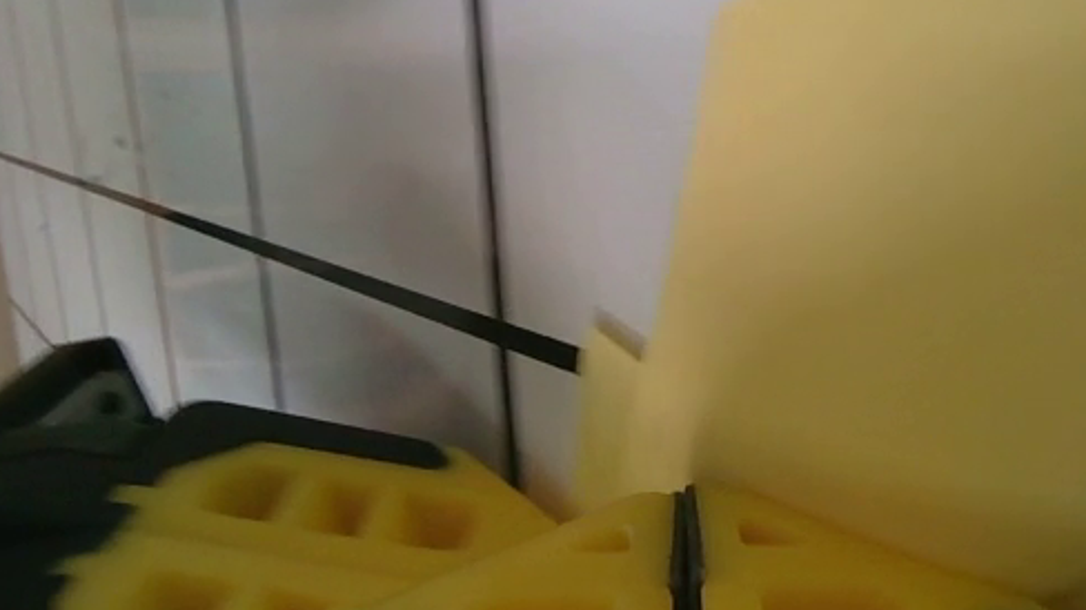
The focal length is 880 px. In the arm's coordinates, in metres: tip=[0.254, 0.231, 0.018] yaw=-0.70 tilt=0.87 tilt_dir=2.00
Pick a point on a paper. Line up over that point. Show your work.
Paper: pixel (1027, 183)
Where the gripper would land: (725, 518)
Error right in the image ≈ 0.035 m
Error up in the image ≈ 0.040 m
Image right, in the arm's axes = (cos(yaw), sin(yaw)) = (cos(-0.70), sin(-0.70)) = (0.765, -0.644)
Image up, in the arm's axes = (-sin(yaw), cos(yaw)) = (0.644, 0.765)
Move = error right × image right + error up × image up = 0.035 × (0.765, -0.644) + 0.040 × (0.644, 0.765) = (0.053, 0.008) m
New position = tip + move = (0.254, 0.231) + (0.053, 0.008) = (0.307, 0.239) m
Length of the move = √(0.053² + 0.008²) = 0.054 m
Lined up before the move (within 0.02 m)? 0.054 ≥ 0.02, so no
